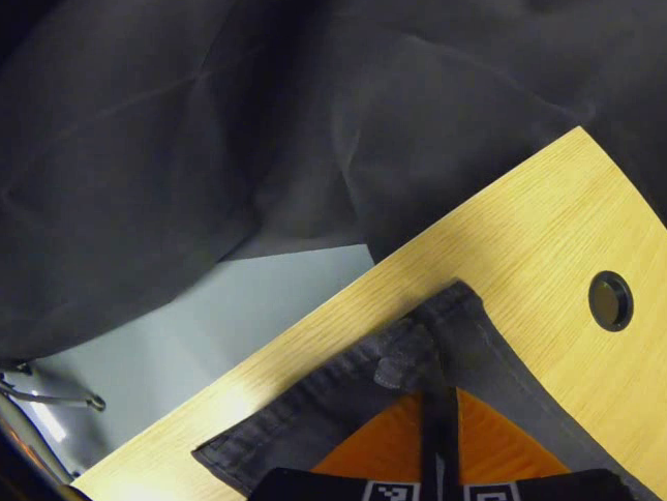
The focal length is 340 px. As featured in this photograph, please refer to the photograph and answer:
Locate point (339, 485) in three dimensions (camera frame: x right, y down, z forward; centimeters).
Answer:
(-0.5, 6.9, 6.7)

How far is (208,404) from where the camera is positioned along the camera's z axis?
0.185 m

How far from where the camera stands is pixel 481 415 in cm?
10.2

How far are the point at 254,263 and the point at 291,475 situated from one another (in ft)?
3.216

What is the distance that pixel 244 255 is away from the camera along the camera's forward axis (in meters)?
1.010

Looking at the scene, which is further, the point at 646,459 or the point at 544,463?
the point at 646,459

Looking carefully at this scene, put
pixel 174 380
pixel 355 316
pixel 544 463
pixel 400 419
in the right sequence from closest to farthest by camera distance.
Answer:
pixel 544 463 < pixel 400 419 < pixel 355 316 < pixel 174 380

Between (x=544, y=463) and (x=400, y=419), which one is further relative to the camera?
(x=400, y=419)

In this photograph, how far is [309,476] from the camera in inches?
2.82

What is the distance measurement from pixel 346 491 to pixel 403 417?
5.4cm

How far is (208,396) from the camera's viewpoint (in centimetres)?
18.7

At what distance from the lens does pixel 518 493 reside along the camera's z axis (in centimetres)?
5.0

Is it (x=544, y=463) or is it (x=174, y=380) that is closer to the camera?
(x=544, y=463)

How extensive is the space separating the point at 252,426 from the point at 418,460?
123mm

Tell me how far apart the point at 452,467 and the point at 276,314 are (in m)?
0.926

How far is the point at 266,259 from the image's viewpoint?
102.9 cm

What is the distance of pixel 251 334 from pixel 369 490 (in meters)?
0.940

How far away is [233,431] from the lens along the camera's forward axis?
16.9 centimetres

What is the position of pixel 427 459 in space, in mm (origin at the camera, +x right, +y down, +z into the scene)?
(23, 73, 80)

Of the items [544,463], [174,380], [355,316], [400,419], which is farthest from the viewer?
[174,380]

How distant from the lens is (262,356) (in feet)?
0.633

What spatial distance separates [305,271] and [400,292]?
0.831m

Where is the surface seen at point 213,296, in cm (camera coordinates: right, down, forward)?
(-38.6, 15.6, 99.1)
